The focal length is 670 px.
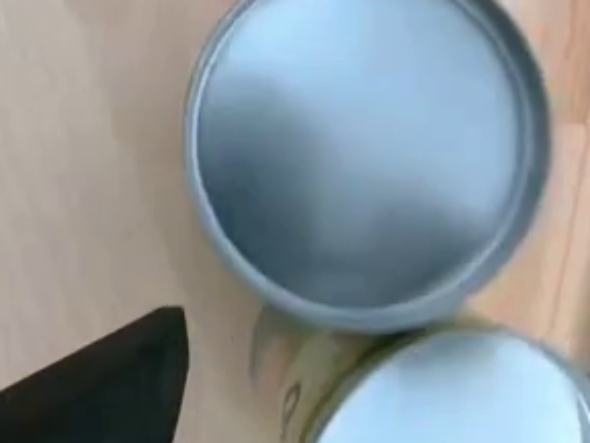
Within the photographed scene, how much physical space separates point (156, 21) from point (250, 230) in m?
0.112

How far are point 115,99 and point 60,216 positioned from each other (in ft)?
0.128

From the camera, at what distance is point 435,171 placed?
124 mm

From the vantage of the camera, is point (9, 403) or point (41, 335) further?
point (41, 335)

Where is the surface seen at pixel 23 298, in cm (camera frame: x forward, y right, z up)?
(21.0, -8.1, -2.3)

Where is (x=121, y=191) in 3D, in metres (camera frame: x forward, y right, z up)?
(0.211, -0.052, 0.009)

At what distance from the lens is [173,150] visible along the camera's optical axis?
0.211 m

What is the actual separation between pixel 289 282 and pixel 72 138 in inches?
4.46

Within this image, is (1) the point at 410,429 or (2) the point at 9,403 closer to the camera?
(2) the point at 9,403

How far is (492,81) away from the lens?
4.87 inches

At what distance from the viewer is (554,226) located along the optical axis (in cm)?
39.5

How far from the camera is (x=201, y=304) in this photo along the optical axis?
218mm

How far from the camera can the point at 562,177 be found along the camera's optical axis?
392mm

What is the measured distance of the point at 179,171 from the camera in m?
0.212

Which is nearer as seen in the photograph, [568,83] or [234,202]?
[234,202]

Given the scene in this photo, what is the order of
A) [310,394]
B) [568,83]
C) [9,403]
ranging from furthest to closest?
[568,83] → [310,394] → [9,403]

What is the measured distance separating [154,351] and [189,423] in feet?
0.460

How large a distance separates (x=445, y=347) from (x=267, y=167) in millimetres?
48

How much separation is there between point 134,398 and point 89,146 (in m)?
0.135

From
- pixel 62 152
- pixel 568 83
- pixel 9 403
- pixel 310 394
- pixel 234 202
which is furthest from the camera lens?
pixel 568 83

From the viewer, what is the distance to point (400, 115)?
0.399 feet

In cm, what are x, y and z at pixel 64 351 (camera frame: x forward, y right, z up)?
(21.4, -7.1, -4.0)

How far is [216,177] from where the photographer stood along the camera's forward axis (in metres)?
0.118
